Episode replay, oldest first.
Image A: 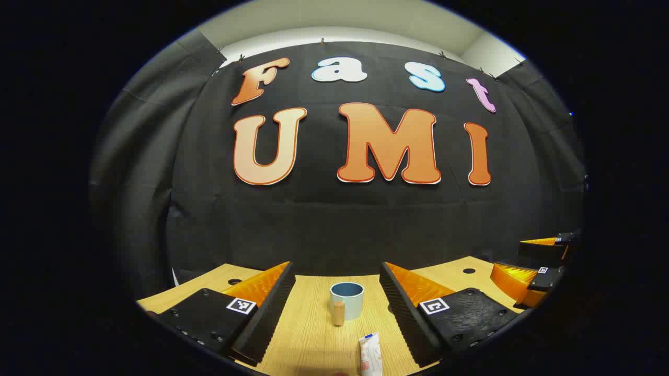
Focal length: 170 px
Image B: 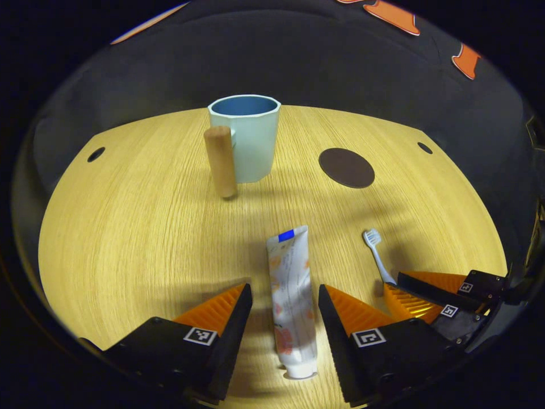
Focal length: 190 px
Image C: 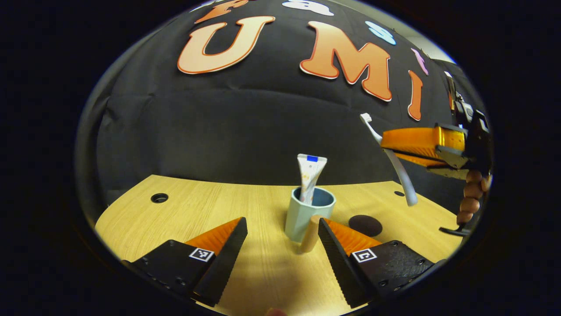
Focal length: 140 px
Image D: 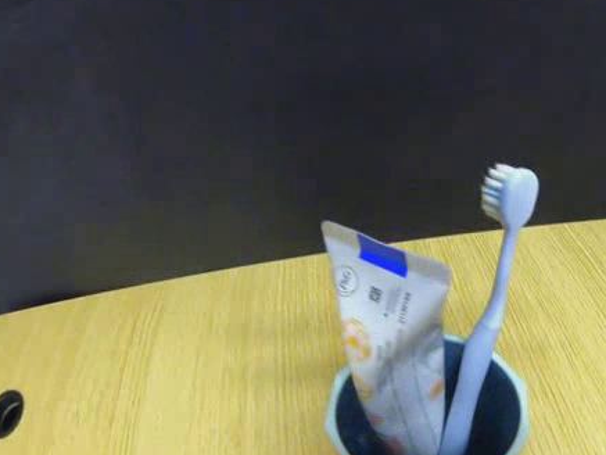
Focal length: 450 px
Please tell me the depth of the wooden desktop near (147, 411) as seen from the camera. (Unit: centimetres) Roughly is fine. 31 centimetres
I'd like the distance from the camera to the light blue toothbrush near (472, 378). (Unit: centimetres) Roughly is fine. 15 centimetres
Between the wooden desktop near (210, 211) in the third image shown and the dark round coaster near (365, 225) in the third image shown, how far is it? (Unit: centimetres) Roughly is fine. 39 centimetres
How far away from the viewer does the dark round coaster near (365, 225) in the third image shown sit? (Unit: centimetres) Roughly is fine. 27 centimetres
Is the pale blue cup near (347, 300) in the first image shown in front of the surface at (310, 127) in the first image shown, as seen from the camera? yep
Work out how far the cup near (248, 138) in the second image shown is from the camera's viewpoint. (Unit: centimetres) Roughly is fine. 18 centimetres
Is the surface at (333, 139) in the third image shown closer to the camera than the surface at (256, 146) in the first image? yep
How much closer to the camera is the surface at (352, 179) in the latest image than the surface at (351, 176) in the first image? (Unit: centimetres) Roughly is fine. 22 centimetres
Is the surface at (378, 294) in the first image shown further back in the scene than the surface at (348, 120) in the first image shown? nope
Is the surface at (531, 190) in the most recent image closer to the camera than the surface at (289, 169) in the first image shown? yep
